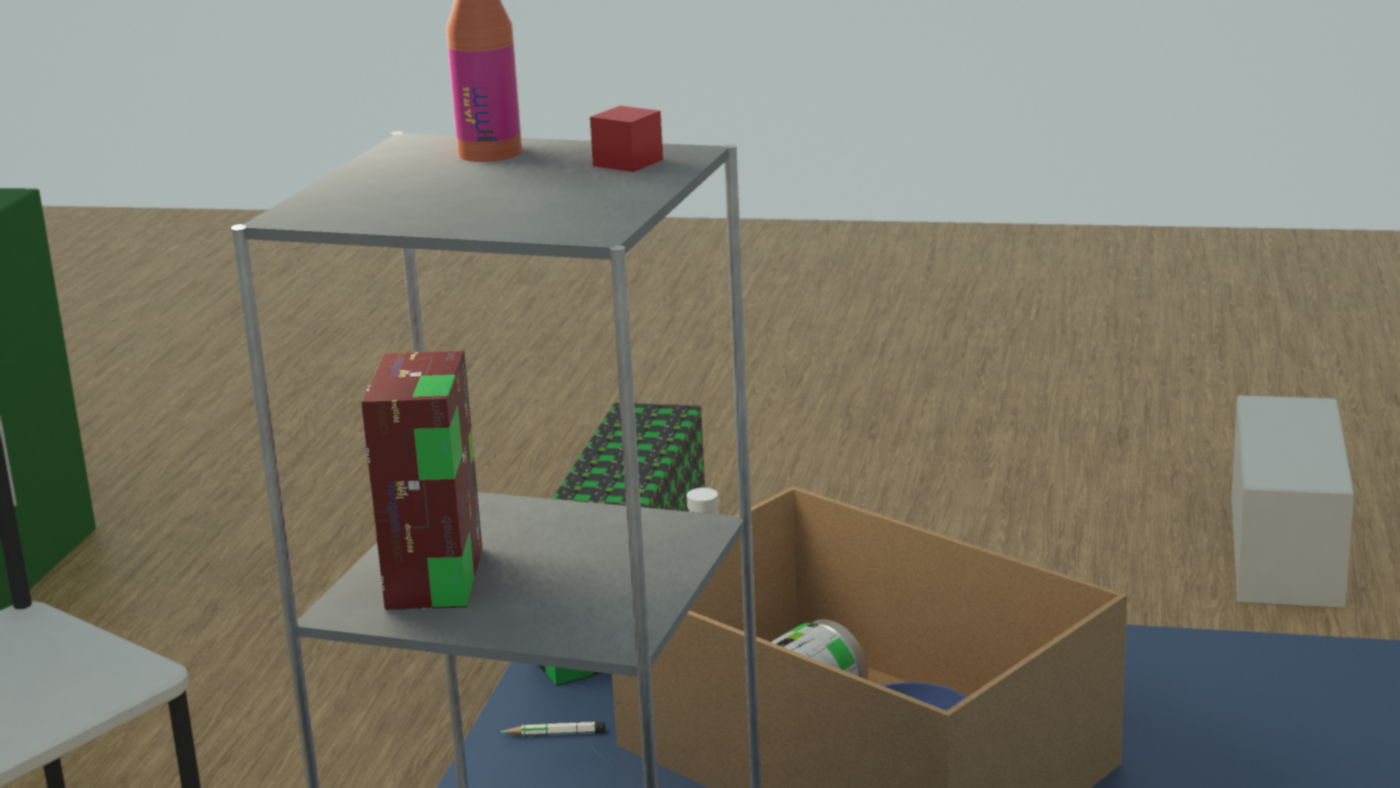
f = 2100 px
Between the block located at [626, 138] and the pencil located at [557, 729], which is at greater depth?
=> the pencil
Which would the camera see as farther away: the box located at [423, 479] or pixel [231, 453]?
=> pixel [231, 453]
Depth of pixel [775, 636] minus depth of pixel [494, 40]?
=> ~1.9 ft
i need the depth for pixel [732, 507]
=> ~15.1 ft
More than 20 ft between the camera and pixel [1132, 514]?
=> no
